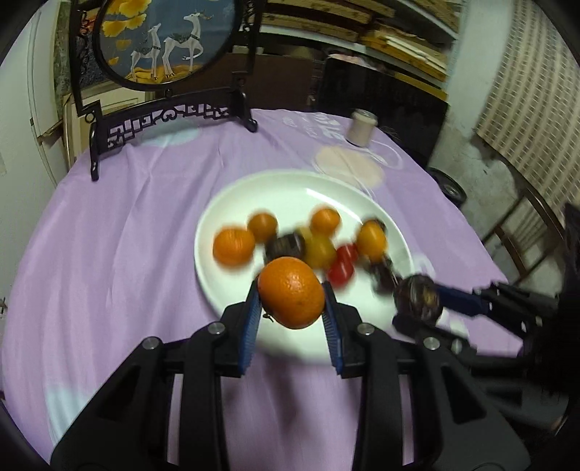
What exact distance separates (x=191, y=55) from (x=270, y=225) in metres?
0.398

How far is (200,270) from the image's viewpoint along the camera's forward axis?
0.630 ft

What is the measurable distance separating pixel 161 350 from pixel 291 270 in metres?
0.067

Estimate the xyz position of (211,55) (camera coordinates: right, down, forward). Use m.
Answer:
(-0.166, -0.368, 0.341)

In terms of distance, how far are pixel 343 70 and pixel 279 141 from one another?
0.830m

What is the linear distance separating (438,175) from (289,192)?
56.32 inches

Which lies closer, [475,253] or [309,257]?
[309,257]

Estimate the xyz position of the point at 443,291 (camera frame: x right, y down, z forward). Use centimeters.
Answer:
(11.4, 4.6, 13.3)

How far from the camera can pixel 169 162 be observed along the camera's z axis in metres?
0.356

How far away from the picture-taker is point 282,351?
16.0 cm

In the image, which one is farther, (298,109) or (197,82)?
(298,109)

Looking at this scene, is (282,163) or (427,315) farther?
(282,163)

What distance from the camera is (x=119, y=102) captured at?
73.5cm

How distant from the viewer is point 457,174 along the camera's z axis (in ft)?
4.112

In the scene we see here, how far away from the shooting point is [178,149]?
0.389m

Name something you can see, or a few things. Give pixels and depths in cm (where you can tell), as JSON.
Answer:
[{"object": "purple cloth", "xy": [127, 254], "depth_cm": 21.5}, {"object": "chair", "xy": [526, 225]}, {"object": "white plate", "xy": [290, 188], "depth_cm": 32.2}, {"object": "orange tangerine", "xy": [292, 292], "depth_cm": 9.6}]

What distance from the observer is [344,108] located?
1084 millimetres

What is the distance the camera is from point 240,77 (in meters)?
0.422
